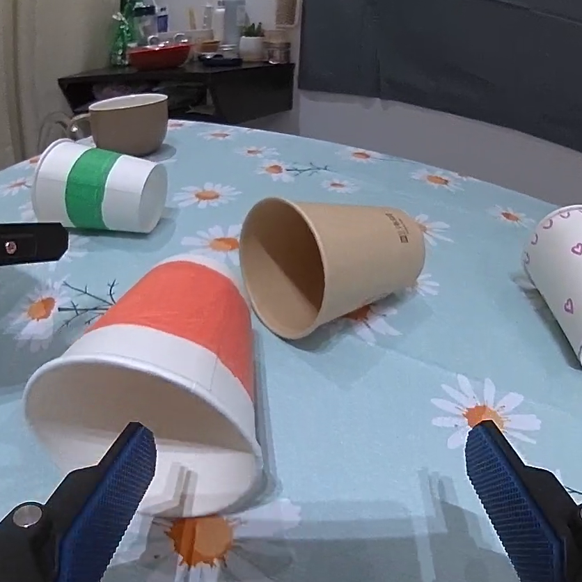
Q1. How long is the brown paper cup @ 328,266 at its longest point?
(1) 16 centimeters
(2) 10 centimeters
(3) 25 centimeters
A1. 2

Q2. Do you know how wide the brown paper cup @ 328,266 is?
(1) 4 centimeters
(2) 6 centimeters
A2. 2

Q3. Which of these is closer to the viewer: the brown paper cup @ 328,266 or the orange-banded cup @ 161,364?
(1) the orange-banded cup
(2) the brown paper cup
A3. 1

